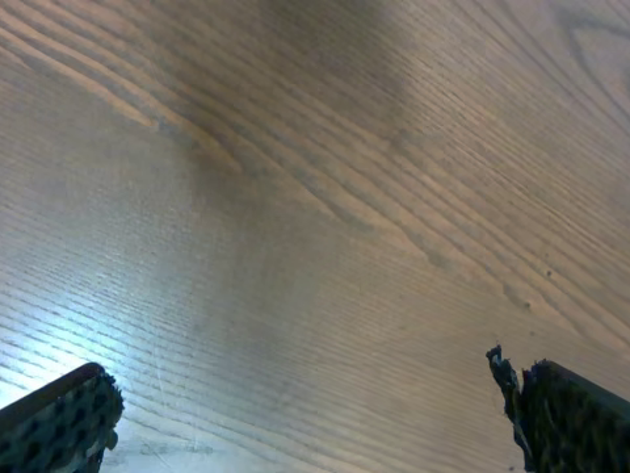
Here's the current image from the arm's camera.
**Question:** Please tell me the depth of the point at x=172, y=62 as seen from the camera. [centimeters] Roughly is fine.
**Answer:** ~27 centimetres.

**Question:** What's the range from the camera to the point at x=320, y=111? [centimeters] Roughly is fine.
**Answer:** ~30 centimetres.

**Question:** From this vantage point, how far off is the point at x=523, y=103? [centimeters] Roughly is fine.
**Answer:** ~36 centimetres.

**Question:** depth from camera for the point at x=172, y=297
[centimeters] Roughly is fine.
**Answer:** ~28 centimetres.

